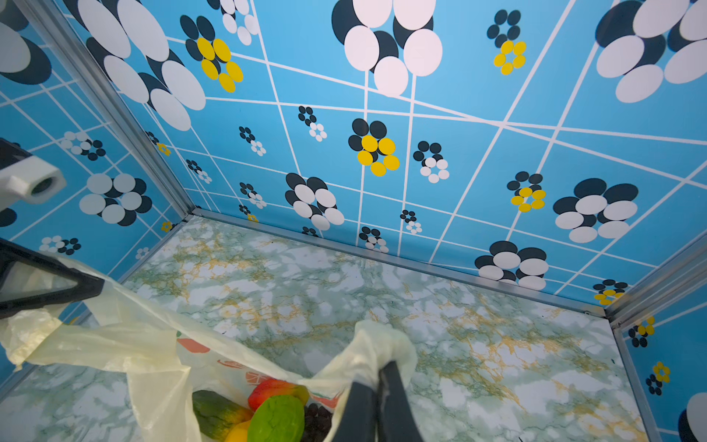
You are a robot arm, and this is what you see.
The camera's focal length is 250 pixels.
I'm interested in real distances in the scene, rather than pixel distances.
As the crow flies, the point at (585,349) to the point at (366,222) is 504 millimeters.
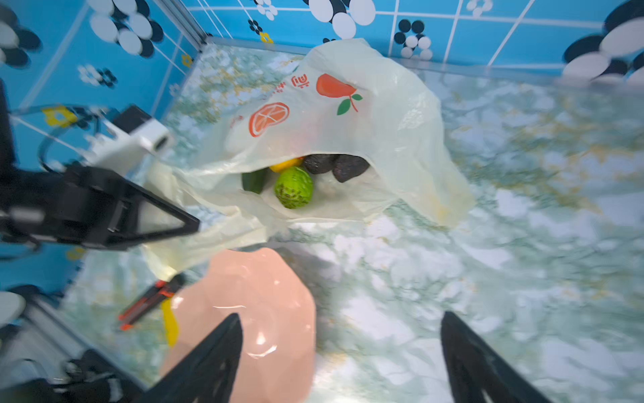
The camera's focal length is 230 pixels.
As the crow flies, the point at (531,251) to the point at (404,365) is 245 millimeters.
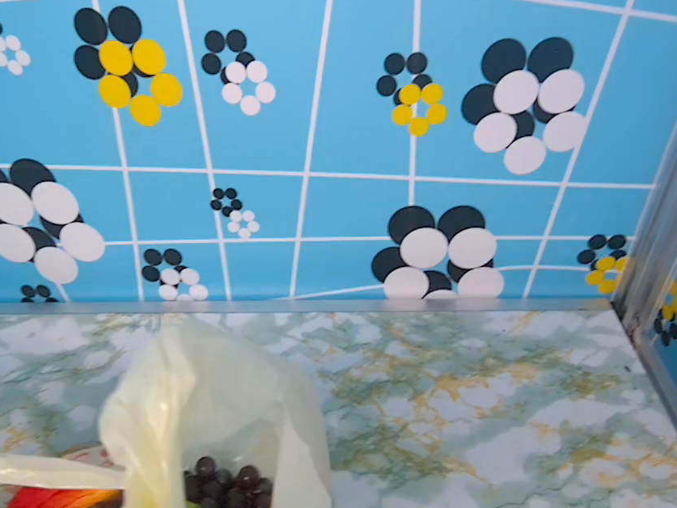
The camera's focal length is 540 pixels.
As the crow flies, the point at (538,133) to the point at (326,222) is 238 millimeters.
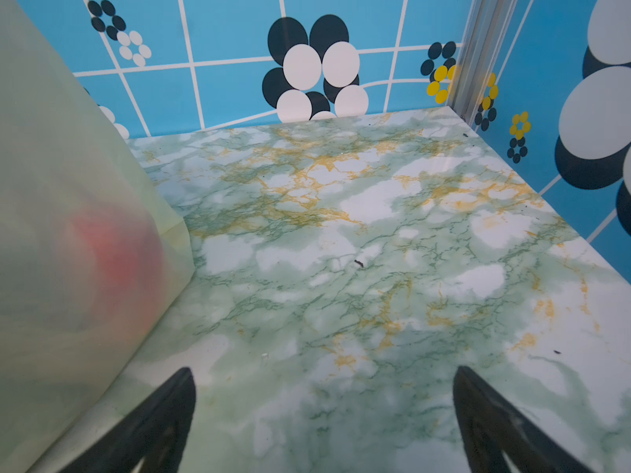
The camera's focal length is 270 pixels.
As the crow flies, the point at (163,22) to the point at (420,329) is 432 millimeters.
